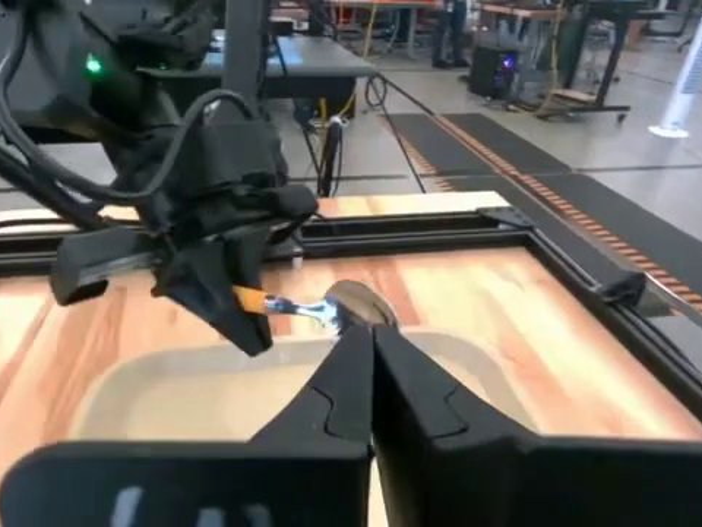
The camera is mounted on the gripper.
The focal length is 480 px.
Q1. Give the depth of the spot at pixel (258, 38) relative to the camera.
A) 0.166 metres B) 0.276 metres C) 0.457 metres D) 0.100 metres
A1. C)

Q2. Range to the spot at pixel (512, 299)?
A) 1.038 metres B) 0.543 metres C) 3.796 metres D) 1.985 metres
A2. B)

Q3. Taking depth into account, what's the distance between the spot at pixel (356, 397) and the spot at pixel (258, 38)?
A) 0.947 metres B) 0.463 metres C) 0.227 metres D) 1.936 metres
A3. B)

Q4. distance camera the spot at pixel (356, 397)
A) 0.098 metres B) 0.050 metres C) 0.070 metres
A4. C)

